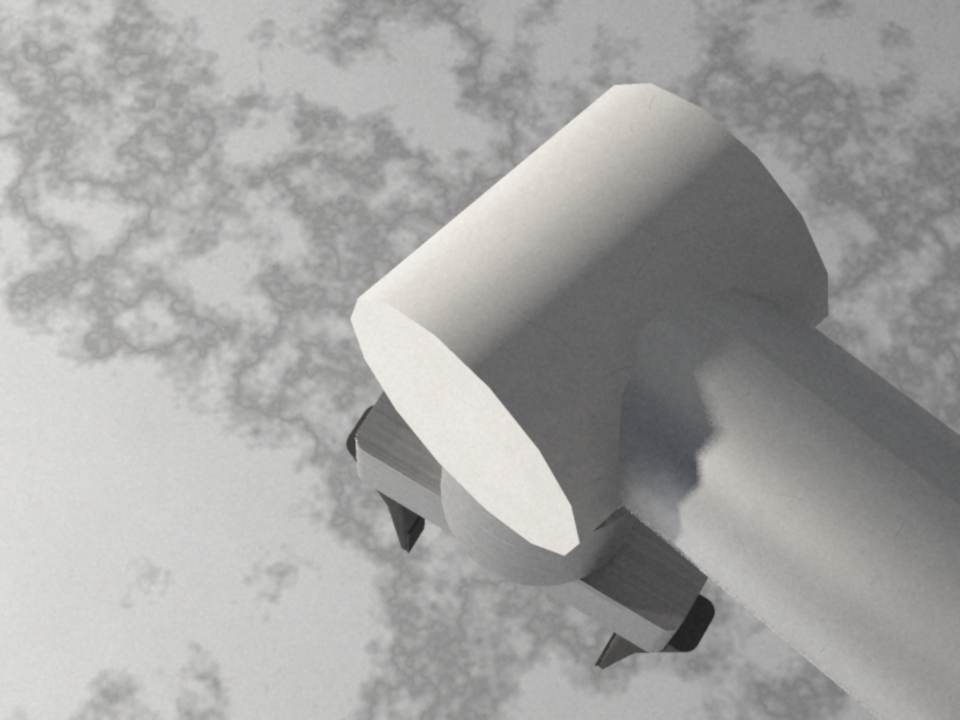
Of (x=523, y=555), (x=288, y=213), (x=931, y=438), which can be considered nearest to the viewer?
(x=931, y=438)

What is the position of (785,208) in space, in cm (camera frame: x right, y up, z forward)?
(5.3, 2.6, 35.5)

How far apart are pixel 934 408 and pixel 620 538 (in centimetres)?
44.4

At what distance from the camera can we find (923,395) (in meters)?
0.88

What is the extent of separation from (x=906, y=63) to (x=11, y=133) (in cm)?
41.2

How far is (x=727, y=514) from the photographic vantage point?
1.100ft

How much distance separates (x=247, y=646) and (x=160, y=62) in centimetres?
28.5

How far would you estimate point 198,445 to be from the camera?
2.865 feet

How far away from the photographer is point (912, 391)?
884mm

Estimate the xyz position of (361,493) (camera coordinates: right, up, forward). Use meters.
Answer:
(-0.050, -0.056, 0.864)

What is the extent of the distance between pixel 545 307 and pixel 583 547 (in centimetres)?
12.0

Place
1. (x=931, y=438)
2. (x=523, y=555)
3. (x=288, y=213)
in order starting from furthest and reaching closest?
(x=288, y=213) > (x=523, y=555) > (x=931, y=438)

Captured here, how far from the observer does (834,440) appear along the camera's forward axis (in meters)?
0.33

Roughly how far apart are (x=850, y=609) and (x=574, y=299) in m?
0.07

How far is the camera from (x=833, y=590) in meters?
0.33

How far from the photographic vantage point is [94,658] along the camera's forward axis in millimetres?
834

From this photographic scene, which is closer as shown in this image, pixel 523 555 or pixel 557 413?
pixel 557 413

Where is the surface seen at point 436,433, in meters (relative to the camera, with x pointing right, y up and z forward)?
(-0.008, -0.014, 0.379)

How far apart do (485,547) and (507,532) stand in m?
0.03

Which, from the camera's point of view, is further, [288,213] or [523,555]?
[288,213]

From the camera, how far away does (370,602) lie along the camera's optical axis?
33.24 inches

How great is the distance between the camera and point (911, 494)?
0.32m

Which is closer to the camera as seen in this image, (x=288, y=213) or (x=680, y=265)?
(x=680, y=265)
